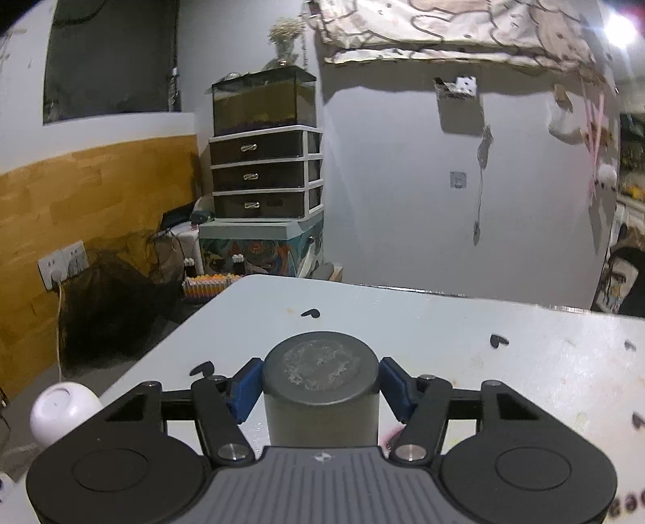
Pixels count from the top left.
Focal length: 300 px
The depth of the spot at [176, 247] is 86 centimeters.
The camera sees the spot at [470, 144] at a depth of 78 centimeters.
As the crow flies, the spot at [172, 162] to the spot at [470, 144] is 105 centimeters.
The depth at the spot at [172, 162] is 96 centimeters.
Taking the spot at [419, 446] as the reference, the spot at [234, 142] is farther away by 74 centimeters.
In camera coordinates, the spot at [323, 74] has a depth of 81 centimeters.
From the lens, the spot at [567, 331] is about 31 centimeters away.
The vector from the spot at [419, 446] to the spot at [567, 331] has a length of 41 centimeters.
